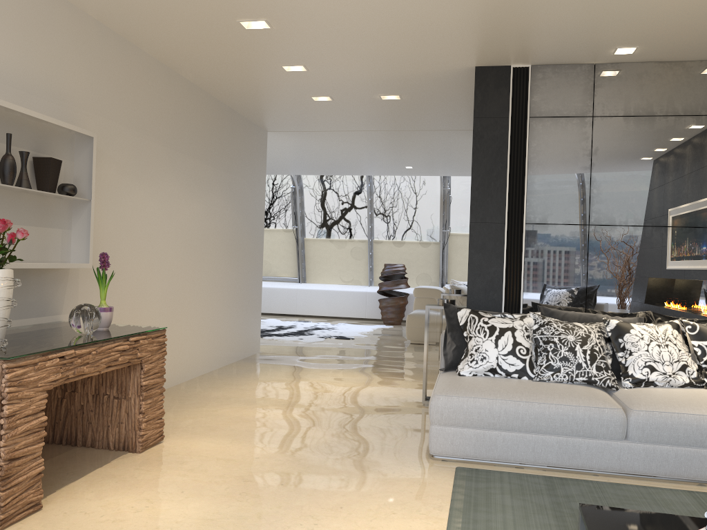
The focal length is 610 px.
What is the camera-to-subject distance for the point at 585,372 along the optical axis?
4.10 meters

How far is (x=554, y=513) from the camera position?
9.91 ft

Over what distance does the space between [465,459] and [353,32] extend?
3.06 meters

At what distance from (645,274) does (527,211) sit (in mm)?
1047

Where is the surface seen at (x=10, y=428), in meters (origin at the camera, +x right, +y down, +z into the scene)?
(-1.50, 0.71, 2.67)

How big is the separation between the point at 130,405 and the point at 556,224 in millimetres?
3484

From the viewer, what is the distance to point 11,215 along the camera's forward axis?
3.44 meters

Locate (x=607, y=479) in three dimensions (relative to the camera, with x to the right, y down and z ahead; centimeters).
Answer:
(148, 126, 358)

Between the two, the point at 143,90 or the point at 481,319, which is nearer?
the point at 481,319

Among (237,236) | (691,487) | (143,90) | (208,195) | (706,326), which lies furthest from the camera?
(237,236)

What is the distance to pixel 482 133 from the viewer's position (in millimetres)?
5122

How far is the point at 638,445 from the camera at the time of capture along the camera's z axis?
11.7 feet

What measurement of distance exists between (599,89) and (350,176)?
26.8 ft

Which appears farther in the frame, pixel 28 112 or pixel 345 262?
pixel 345 262

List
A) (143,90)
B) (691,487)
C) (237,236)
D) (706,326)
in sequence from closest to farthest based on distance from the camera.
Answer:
(691,487) → (706,326) → (143,90) → (237,236)

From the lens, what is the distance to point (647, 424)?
3.56 metres

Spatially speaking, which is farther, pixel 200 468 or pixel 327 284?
pixel 327 284

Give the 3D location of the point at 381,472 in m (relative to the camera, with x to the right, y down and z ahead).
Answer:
(0.16, 1.21, 3.57)

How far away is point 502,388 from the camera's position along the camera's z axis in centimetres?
391

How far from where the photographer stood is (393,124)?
24.2 feet

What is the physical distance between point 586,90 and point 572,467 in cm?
299

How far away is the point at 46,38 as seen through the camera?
3908 mm

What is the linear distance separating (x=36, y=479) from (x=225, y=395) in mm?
2604
